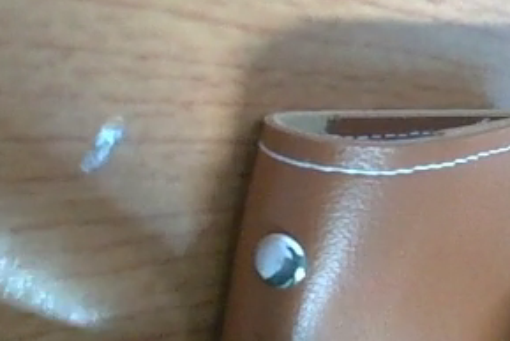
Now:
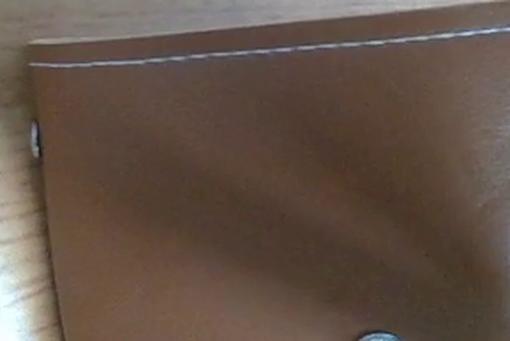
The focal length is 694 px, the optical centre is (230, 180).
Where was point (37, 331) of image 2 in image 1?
out of view
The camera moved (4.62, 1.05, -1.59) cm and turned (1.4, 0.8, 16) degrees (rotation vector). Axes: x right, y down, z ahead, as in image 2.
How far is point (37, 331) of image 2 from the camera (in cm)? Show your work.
In image 1: out of view, so can't triangulate
Depth by eye ≈ 12.3 cm
